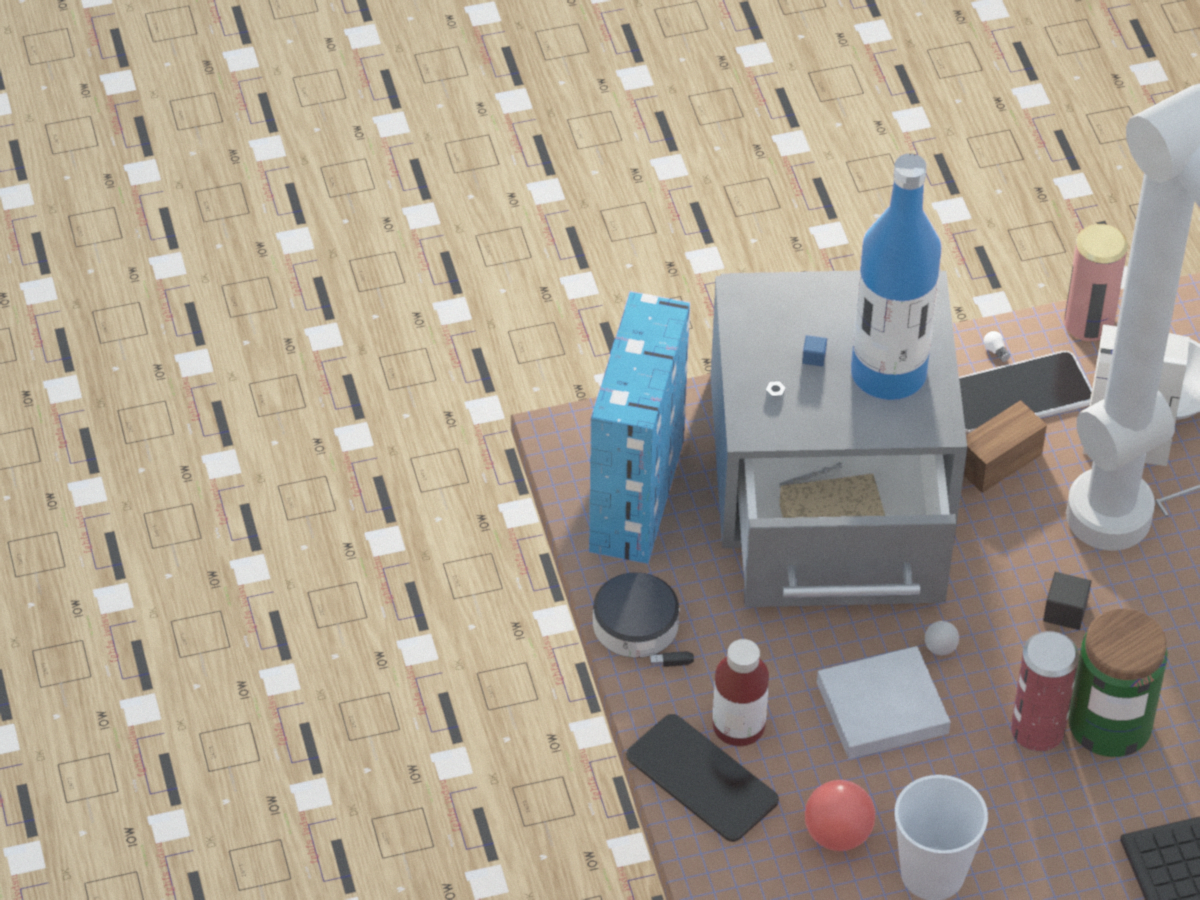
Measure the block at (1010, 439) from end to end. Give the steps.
Actual size ≈ 9.4 cm
Edges: (964, 470), (1041, 420)
Size in pixels = √((1041 − 964)² + (470 − 420)²) = 92 px
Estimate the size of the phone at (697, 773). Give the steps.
Actual size ≈ 14.6 cm
Edges: (646, 732), (758, 822)
Size in pixels = √((758 − 646)² + (822 − 732)²) = 144 px
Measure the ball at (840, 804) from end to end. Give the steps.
Actual size ≈ 6.6 cm
Edges: (840, 780), (840, 850)
Size in pixels = 850 − 780 = 70 px
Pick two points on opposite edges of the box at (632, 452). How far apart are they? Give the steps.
Actual size ≈ 27.0 cm
Edges: (612, 556), (662, 298)
Size in pixels = √((662 − 612)² + (556 − 298)²) = 263 px
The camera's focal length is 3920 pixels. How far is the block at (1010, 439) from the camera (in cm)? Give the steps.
Distance = focal length × actual size / size in pixels = 3920 × 9.4 / 92 = 400.5 cm
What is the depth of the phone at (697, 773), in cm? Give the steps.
Distance = focal length × actual size / size in pixels = 3920 × 14.6 / 144 = 397.4 cm
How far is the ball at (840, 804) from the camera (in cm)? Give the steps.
Distance = focal length × actual size / size in pixels = 3920 × 6.6 / 70 = 369.6 cm
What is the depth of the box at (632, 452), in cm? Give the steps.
Distance = focal length × actual size / size in pixels = 3920 × 27.0 / 263 = 402.4 cm
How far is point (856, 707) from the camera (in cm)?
380.6
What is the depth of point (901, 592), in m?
3.82
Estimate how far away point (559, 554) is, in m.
3.94
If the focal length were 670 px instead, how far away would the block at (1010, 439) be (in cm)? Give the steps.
Distance = focal length × actual size / size in pixels = 670 × 9.4 / 92 = 68.5 cm
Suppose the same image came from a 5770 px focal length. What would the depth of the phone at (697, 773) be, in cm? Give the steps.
Distance = focal length × actual size / size in pixels = 5770 × 14.6 / 144 = 585.0 cm
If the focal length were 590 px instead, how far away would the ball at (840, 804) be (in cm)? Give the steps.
Distance = focal length × actual size / size in pixels = 590 × 6.6 / 70 = 55.6 cm
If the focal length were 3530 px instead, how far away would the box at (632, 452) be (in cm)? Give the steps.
Distance = focal length × actual size / size in pixels = 3530 × 27.0 / 263 = 362.4 cm
